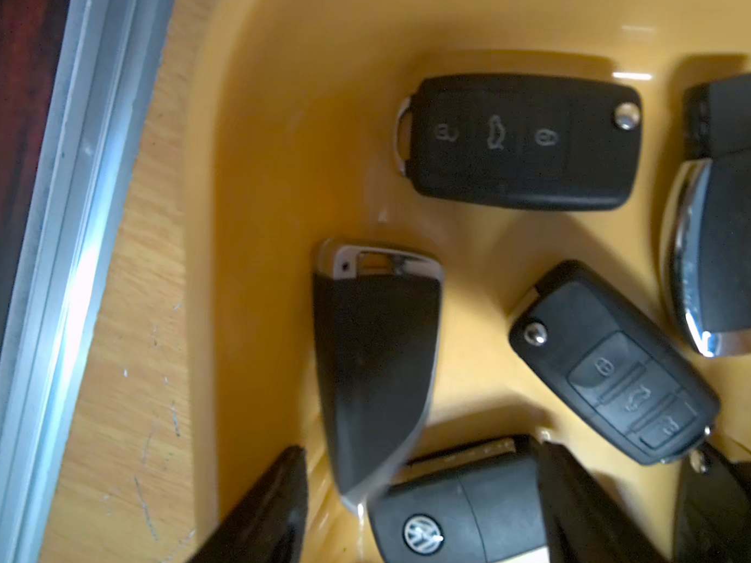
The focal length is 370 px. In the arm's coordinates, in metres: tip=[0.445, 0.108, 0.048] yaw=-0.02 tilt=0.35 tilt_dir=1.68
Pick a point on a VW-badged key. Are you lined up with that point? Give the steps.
VW-badged key: at (459, 524)
Going straight down, the gripper lands at: (420, 418)
Gap right in the image ≈ 0.013 m
Gap up in the image ≈ -0.036 m
Image right, in the arm's axes = (cos(yaw), sin(yaw)) = (cos(-0.02), sin(-0.02)) = (1.000, -0.020)
Image up, in the arm's axes = (-sin(yaw), cos(yaw)) = (0.020, 1.000)
Move = gap right × image right + gap up × image up = 0.013 × (1.000, -0.020) + (-0.036) × (0.020, 1.000) = (0.012, -0.036) m
New position = tip + move = (0.445, 0.108) + (0.012, -0.036) = (0.457, 0.072) m
Distance to move = √(0.012² + (-0.036)²) = 0.038 m
Lined up (within 0.02 m)? 0.038 ≥ 0.02, so no
